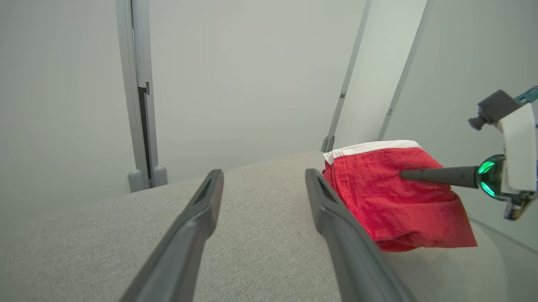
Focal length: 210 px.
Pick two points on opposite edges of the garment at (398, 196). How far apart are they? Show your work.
True span ≈ 15.3 cm
Opposite edges: (395, 140), (402, 251)
Apparent span = √((402 − 395)² + (251 − 140)²) = 111 px
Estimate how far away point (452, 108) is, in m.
0.880
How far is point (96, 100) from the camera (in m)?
0.501
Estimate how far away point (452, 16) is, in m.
0.829
